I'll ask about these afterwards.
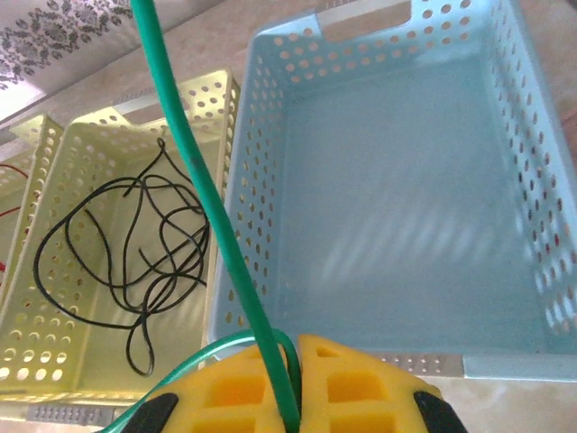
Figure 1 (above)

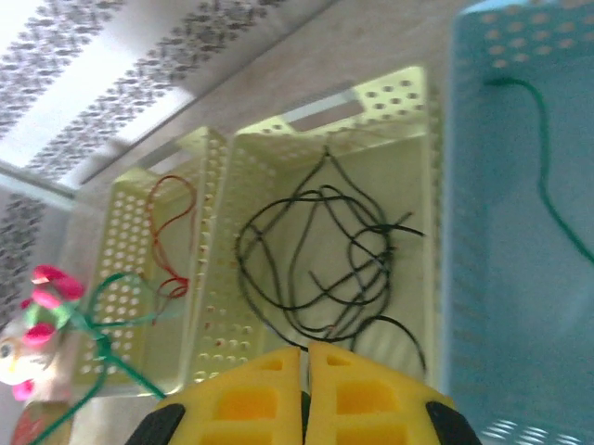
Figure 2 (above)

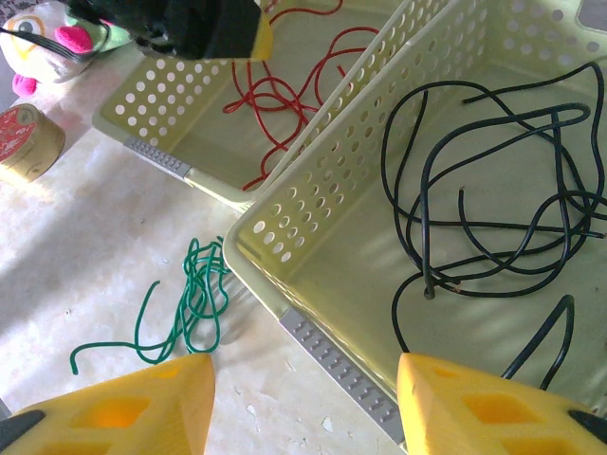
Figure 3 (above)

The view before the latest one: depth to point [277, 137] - 38.2 cm
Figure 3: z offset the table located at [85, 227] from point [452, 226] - 11.9 cm
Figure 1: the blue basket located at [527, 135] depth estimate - 22.9 cm
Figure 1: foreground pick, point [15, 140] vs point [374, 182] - Point [374, 182]
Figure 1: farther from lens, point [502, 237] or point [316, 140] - Point [316, 140]
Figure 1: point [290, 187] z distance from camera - 34.2 cm
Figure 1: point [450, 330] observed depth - 24.5 cm
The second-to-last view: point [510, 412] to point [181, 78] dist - 62.6 cm
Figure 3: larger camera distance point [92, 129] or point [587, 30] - Point [92, 129]
